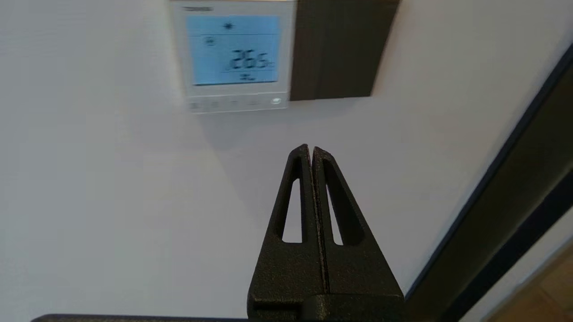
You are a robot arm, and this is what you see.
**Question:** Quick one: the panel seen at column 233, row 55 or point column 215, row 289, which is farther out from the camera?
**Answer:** point column 215, row 289

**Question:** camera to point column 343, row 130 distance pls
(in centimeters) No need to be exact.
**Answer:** 30 centimeters

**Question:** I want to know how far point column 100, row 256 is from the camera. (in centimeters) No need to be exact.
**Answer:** 32 centimeters

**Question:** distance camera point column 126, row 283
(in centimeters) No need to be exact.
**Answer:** 36 centimeters

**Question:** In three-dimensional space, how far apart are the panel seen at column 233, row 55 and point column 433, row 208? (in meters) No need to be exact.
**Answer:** 0.38 meters

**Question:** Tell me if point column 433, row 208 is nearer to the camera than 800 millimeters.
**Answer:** yep

